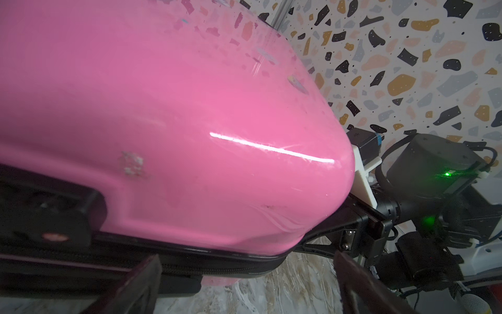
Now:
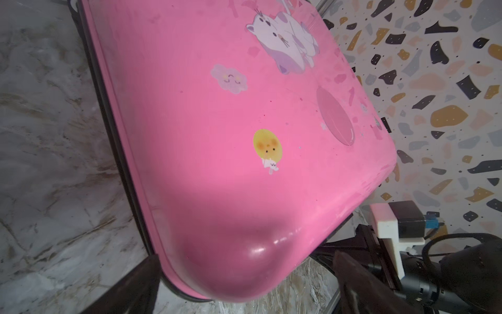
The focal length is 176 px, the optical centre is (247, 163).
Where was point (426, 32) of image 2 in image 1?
[360, 26]
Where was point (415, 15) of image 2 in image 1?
[348, 16]
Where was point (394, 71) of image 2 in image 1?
[346, 61]
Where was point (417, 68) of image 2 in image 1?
[363, 54]
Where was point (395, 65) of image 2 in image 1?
[345, 56]
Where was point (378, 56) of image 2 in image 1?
[330, 53]
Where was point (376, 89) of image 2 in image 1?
[336, 79]
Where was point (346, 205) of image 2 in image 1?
moved
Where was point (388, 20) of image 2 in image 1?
[329, 24]
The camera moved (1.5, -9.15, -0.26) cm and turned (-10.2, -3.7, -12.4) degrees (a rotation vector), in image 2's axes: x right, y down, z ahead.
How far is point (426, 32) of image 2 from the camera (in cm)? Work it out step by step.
Same point in image 1: (360, 26)
Lens distortion: small, but non-square pixels can throw off triangulation
Depth ≈ 47.7 cm
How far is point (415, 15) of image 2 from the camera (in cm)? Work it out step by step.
Same point in image 1: (348, 16)
Lens distortion: small, but non-square pixels can throw off triangulation
Depth ≈ 48.3 cm
